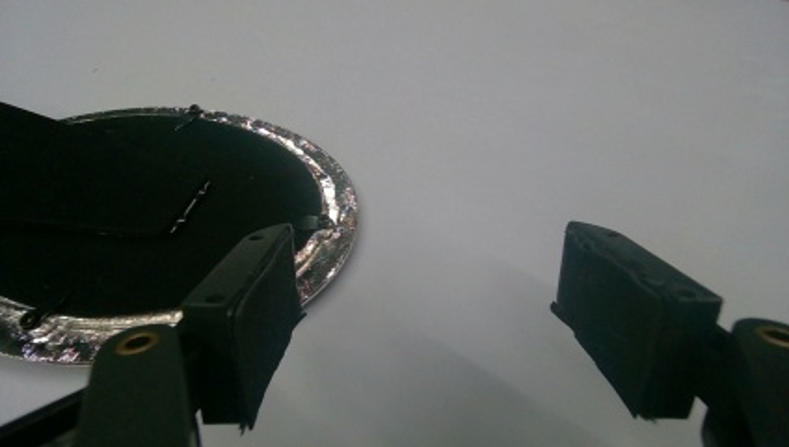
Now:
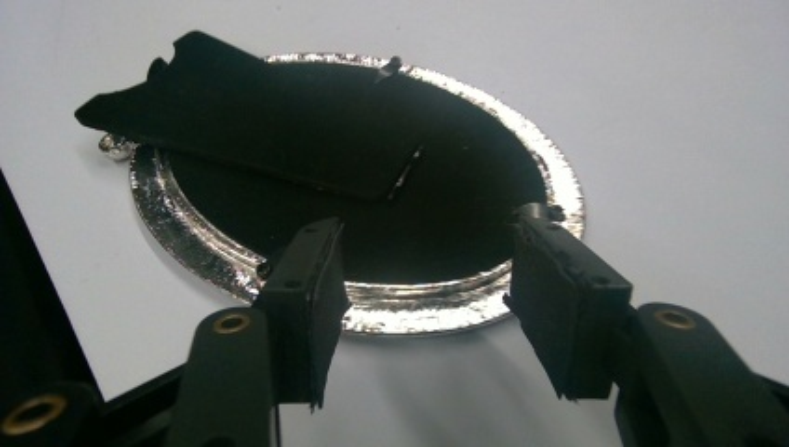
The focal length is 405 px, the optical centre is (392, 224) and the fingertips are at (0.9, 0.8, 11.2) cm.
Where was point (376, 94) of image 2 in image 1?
[173, 139]
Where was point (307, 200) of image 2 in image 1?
[87, 246]
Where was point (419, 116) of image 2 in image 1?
[215, 155]
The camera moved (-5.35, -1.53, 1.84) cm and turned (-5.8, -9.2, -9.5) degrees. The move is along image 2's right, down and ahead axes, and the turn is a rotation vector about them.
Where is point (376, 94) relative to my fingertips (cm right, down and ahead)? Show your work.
Match in image 1: (173, 139)
Lens distortion: small
Without the rotation = (173, 139) rotated by (5.8, 9.2, 9.5) degrees = (265, 74)
Disparity in x = 265 - 376 = -111 px
Pixels from centre = 265 - 392 = -127 px
Depth = (focal length · move right - pixels from centre · move ahead) / disparity = (405 · (-5.35) - (-127) · 1.84) / (-111) = (-2166.75 - (-233.68)) / (-111) = -1933.07 / (-111) = 17.4 cm
Right of the camera = (x - centre x) · depth / focal length = (376 - 392) · 17.4 / 405 = -0.7 cm
Down from the camera = (y - centre y) · depth / focal length = (94 - 224) · 17.4 / 405 = -5.6 cm
From the fingertips = (right, down, depth) - fingertips = (-0.7, -5.6, 17.4) - (0.9, 0.8, 11.2) = (-1.6, -6.4, 6.2) cm
Is that point where the fingertips would close? no
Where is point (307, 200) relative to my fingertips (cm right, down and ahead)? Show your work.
Match in image 1: (87, 246)
Lens distortion: small
Without the rotation = (87, 246) rotated by (5.8, 9.2, 9.5) degrees = (181, 164)
Disparity in x = 181 - 307 = -126 px
Pixels from centre = 181 - 392 = -211 px
Depth = (focal length · move right - pixels from centre · move ahead) / disparity = (405 · (-5.35) - (-211) · 1.84) / (-126) = (-2166.75 - (-388.24)) / (-126) = -1778.51 / (-126) = 14.1 cm
Right of the camera = (x - centre x) · depth / focal length = (307 - 392) · 14.1 / 405 = -3.0 cm
Down from the camera = (y - centre y) · depth / focal length = (200 - 224) · 14.1 / 405 = -0.8 cm
From the fingertips = (right, down, depth) - fingertips = (-3.0, -0.8, 14.1) - (0.9, 0.8, 11.2) = (-3.9, -1.6, 2.9) cm
Is that point where the fingertips would close? no
